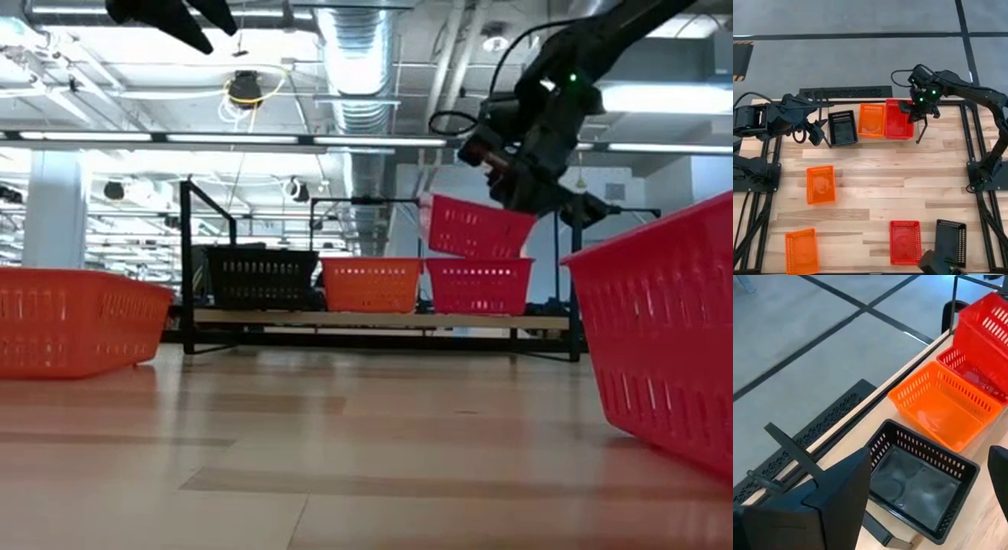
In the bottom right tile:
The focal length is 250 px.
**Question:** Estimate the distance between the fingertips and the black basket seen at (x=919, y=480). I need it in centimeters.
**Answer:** About 29.7 cm.

